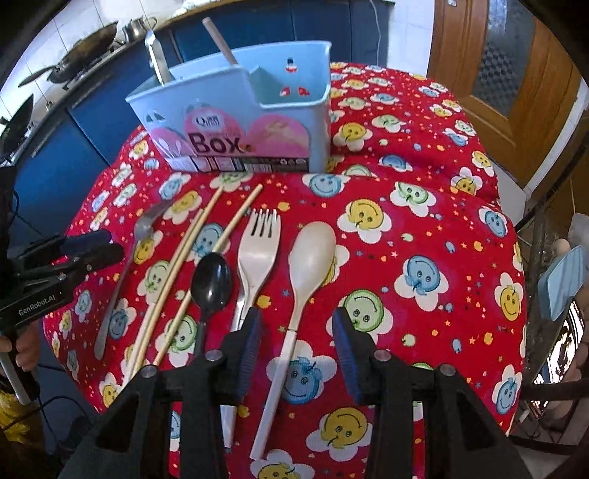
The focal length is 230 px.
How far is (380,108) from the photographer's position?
0.224m

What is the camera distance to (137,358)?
0.130m

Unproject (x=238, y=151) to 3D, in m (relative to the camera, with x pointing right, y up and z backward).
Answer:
(-0.050, 0.092, -0.180)

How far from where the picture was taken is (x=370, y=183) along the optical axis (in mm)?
173

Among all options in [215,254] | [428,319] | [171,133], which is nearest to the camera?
[428,319]

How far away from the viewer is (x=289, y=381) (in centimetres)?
11.9

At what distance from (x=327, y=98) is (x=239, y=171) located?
0.359ft

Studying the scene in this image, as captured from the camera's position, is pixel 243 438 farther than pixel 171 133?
No

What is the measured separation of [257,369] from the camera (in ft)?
0.408

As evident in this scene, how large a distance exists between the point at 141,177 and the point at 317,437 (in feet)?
1.070

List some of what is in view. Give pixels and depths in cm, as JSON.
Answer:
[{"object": "cream plastic spoon", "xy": [305, 265], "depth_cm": 14.3}, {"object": "cream plastic fork", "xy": [254, 258], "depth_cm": 14.6}, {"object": "black plastic spoon", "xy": [210, 280], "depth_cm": 14.2}]

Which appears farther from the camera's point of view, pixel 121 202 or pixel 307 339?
pixel 121 202

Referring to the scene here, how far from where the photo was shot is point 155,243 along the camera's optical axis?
7.06 inches

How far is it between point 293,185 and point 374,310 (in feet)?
0.386

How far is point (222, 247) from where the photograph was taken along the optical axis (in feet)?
0.540

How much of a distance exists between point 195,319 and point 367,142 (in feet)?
0.734

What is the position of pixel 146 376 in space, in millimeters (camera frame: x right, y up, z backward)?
(-54, -44, -61)

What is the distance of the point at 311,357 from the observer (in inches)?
4.88
